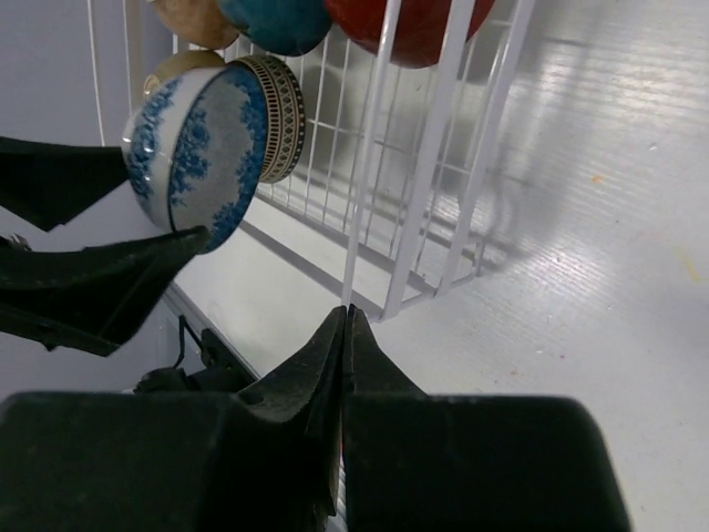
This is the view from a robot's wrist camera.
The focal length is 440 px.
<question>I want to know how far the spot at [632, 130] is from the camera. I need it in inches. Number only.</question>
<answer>9.5</answer>
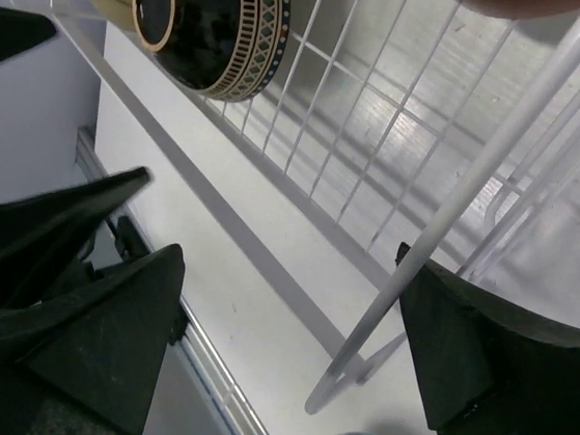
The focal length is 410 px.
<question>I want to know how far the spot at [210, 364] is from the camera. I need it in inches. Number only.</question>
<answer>20.3</answer>
